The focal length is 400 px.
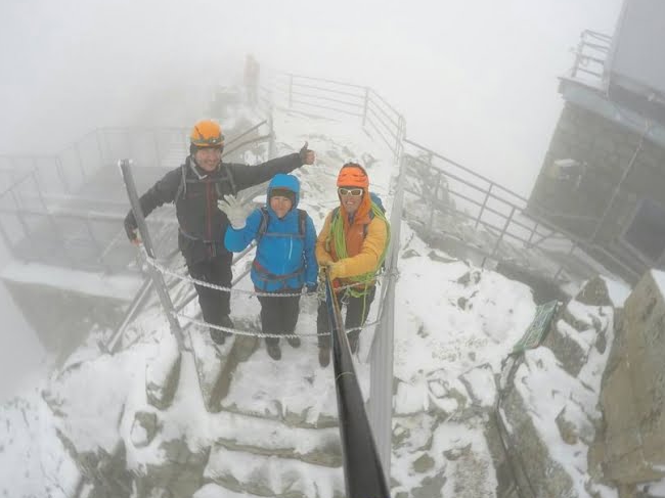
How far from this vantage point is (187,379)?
439 cm

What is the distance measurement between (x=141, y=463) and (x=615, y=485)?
450cm

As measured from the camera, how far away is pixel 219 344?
445 cm

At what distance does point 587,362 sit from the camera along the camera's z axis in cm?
377

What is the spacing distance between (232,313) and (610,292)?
4.08m

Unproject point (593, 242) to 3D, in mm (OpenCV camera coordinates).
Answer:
(6460, -164, 9866)

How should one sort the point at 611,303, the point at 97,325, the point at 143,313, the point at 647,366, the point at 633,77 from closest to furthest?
1. the point at 647,366
2. the point at 611,303
3. the point at 143,313
4. the point at 633,77
5. the point at 97,325

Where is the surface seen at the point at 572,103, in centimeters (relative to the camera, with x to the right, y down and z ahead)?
(575, -350, 944)

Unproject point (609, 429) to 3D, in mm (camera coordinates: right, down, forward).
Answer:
(2261, 1477, 3323)

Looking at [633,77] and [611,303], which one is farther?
[633,77]

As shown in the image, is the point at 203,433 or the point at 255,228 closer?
the point at 255,228

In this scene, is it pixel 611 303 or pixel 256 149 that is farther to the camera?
pixel 256 149

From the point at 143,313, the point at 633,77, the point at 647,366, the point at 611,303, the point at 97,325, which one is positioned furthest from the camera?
the point at 97,325

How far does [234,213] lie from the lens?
3.27 metres

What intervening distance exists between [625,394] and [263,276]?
10.2 ft

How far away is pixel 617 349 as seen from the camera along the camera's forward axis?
11.6 feet

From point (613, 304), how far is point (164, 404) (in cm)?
471

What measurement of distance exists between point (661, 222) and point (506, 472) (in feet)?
24.8

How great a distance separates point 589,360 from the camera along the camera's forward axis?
148 inches

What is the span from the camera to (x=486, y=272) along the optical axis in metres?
5.85

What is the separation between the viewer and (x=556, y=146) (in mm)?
10050

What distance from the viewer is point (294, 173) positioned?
8.26m

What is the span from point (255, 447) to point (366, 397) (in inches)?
50.5
